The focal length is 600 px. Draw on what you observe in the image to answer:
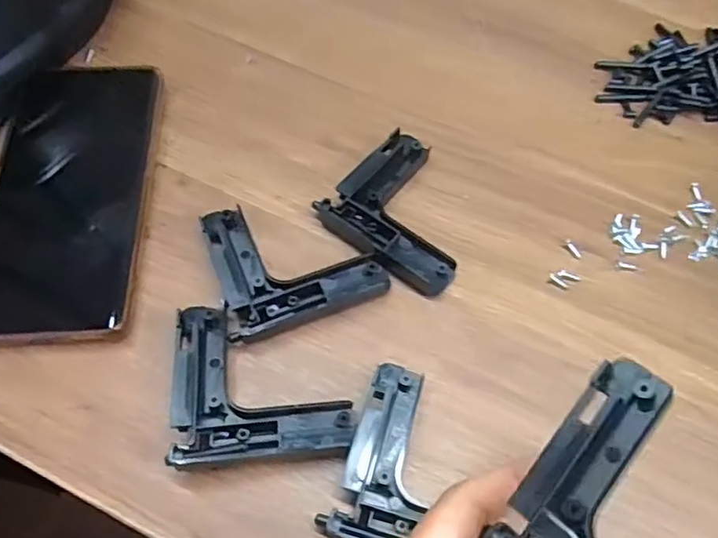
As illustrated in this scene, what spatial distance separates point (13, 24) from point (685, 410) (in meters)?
0.386

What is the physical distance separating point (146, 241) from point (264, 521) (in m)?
0.146

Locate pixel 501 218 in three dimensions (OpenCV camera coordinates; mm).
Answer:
(77, -27, 320)

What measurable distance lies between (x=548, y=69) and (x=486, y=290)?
0.164m

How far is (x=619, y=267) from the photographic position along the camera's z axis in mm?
303

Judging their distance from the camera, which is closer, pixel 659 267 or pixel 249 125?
pixel 659 267

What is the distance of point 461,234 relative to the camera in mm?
314

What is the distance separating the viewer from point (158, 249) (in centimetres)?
30.6

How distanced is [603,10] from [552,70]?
7.7 cm

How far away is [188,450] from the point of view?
0.243 meters

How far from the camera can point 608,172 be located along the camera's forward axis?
0.335 m

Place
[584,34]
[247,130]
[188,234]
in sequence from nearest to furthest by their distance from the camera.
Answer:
[188,234] → [247,130] → [584,34]

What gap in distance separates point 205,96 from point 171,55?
0.121ft

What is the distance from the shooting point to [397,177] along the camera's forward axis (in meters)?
0.325

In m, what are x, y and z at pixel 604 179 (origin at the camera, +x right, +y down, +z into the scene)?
(0.138, -0.050, 0.332)

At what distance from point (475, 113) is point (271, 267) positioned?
15.5cm

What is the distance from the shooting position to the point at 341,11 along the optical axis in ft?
1.308

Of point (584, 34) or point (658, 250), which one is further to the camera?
point (584, 34)

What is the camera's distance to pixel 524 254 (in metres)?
0.308

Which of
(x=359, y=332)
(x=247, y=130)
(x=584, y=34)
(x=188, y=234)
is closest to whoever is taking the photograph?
(x=359, y=332)

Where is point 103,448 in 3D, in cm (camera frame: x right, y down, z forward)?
(-10.6, 7.5, 25.9)

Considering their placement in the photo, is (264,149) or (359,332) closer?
(359,332)

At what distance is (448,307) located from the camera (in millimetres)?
294
